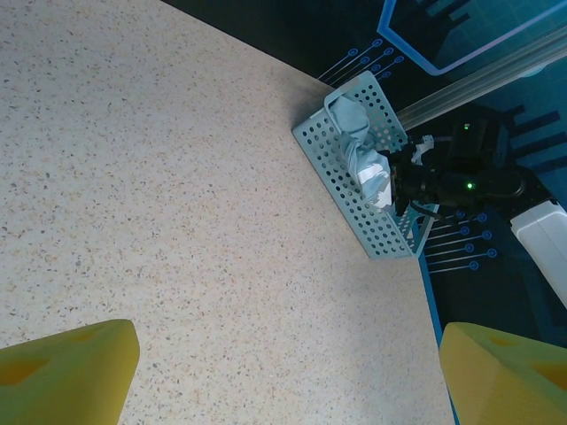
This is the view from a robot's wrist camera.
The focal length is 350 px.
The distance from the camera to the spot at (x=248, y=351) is 39.5 centimetres.
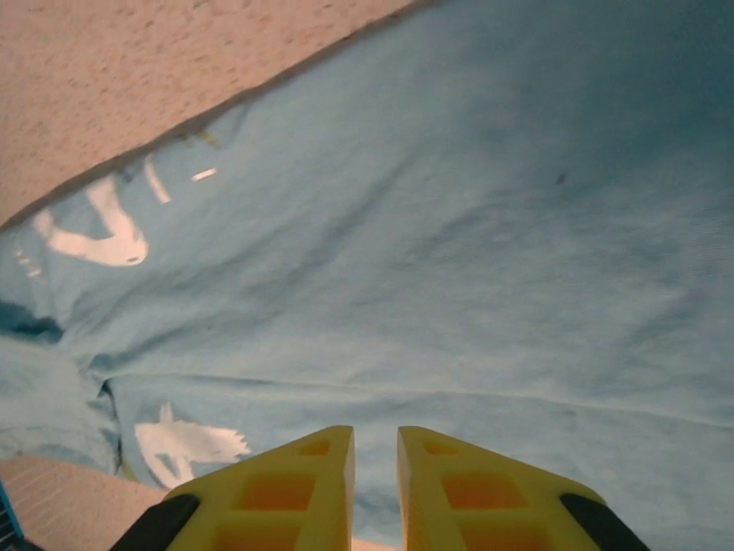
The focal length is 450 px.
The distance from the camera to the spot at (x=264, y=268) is 21.2 centimetres.
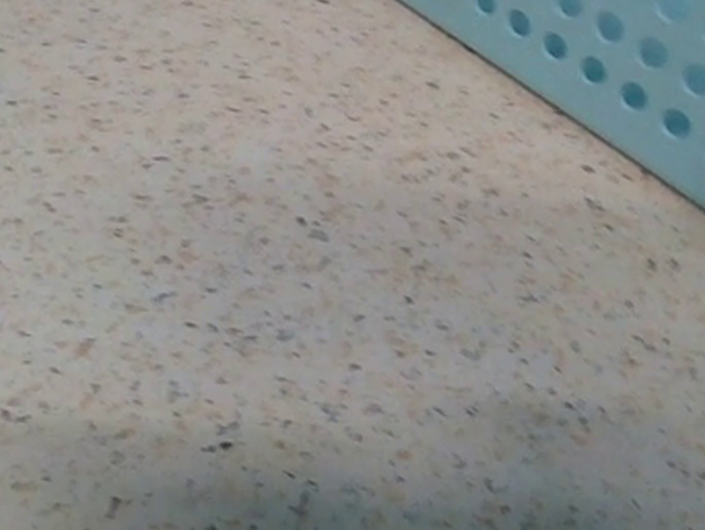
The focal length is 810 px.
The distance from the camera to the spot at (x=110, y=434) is 18.0 centimetres.
